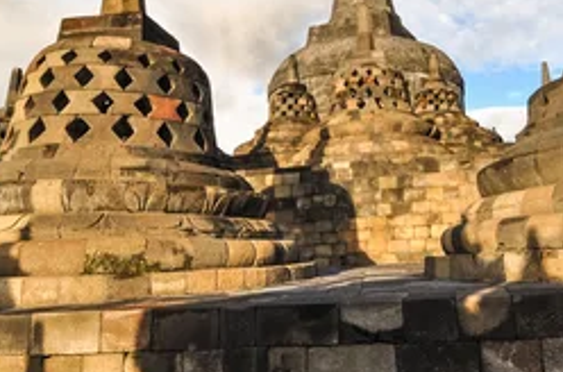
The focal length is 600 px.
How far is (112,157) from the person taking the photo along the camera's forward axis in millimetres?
6419

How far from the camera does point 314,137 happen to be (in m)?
17.4

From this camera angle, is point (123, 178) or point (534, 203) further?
point (123, 178)

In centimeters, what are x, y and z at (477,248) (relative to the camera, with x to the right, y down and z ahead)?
(175, 55, 513)

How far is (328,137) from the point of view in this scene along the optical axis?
16.3 metres

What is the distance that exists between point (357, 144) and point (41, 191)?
34.1ft

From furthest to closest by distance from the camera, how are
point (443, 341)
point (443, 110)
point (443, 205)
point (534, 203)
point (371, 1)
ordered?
point (371, 1) → point (443, 110) → point (443, 205) → point (534, 203) → point (443, 341)

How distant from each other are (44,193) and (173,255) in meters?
1.34

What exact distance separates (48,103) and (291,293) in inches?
138

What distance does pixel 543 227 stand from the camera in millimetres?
4442

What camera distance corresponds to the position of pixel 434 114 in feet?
63.8

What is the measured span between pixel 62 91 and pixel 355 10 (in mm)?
29622

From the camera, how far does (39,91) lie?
6.91 meters

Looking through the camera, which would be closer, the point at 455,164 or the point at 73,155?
the point at 73,155

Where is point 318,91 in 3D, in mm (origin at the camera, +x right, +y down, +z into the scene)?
(2158, -5123, 32016)

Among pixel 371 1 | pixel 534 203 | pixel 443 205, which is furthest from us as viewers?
pixel 371 1

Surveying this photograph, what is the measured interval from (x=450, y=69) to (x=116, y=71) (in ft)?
93.2

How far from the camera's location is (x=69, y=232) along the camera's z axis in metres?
5.79

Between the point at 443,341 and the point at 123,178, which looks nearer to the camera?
the point at 443,341

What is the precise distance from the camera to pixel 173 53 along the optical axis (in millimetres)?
7314

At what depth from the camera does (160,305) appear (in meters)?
4.58

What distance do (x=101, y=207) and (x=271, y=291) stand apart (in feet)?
5.91

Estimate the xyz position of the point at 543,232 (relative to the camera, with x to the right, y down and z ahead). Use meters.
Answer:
(2.06, 0.37, 4.43)
